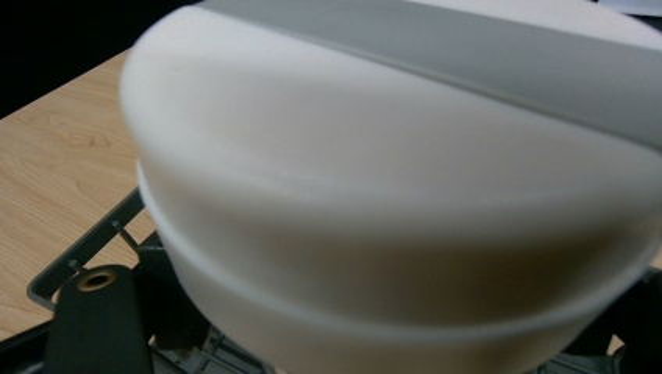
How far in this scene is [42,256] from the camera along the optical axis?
252 millimetres

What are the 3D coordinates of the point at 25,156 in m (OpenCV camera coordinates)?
(-0.304, -0.030, 0.336)

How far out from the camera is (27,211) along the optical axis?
0.935 ft

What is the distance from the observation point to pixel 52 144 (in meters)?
0.348

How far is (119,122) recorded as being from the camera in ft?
1.206

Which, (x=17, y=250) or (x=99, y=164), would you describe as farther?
(x=99, y=164)

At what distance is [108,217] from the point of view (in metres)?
0.139

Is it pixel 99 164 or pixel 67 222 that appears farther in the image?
pixel 99 164

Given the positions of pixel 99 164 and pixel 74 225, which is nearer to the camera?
pixel 74 225

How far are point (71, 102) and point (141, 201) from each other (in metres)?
0.356

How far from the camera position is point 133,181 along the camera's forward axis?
30.2 cm

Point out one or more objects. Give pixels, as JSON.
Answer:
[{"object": "white bowl", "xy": [391, 203]}]

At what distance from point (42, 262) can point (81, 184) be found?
0.081m

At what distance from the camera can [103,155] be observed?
33.0cm

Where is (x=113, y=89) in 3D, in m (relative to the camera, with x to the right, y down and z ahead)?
(-0.269, -0.121, 0.418)

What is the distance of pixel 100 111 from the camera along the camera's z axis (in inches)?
15.13

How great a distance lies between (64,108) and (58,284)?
363mm
